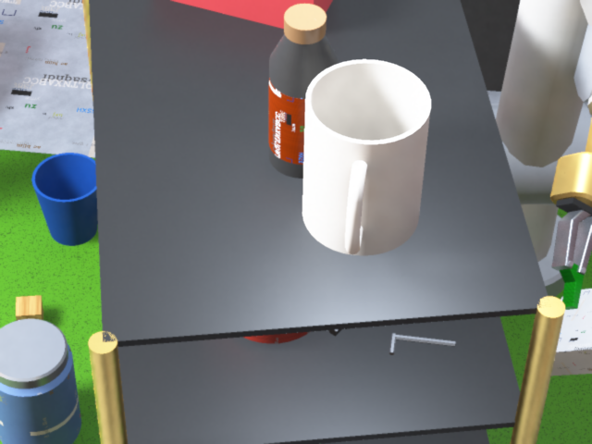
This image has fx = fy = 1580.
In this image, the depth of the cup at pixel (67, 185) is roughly 1.72 m.
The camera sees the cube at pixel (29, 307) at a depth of 1.61 m.
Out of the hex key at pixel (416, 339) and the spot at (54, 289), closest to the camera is the hex key at pixel (416, 339).
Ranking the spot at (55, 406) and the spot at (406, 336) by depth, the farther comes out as the spot at (55, 406).
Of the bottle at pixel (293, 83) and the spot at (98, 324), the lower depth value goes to the bottle at pixel (293, 83).
